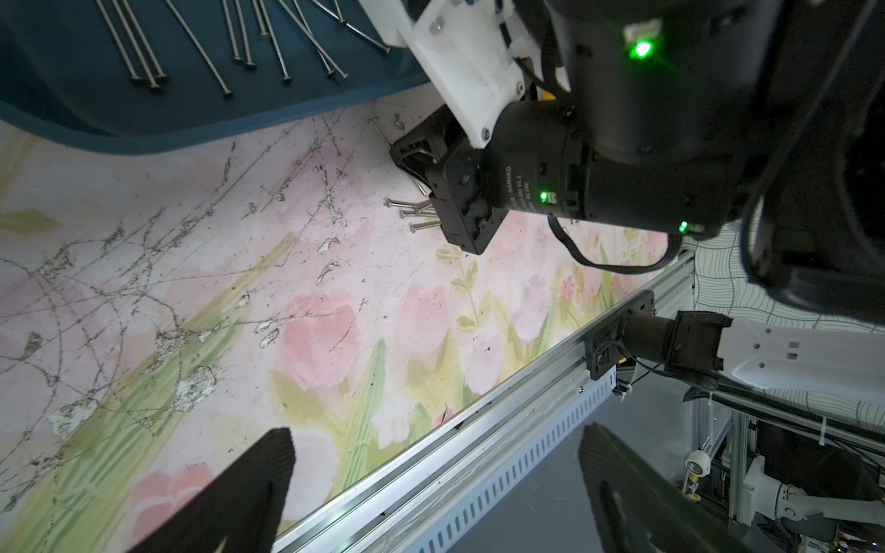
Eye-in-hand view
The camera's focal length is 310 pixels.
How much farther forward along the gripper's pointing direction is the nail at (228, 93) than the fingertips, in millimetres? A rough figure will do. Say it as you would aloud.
one hundred fifty millimetres
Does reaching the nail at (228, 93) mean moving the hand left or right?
left
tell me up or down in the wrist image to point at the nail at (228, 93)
up
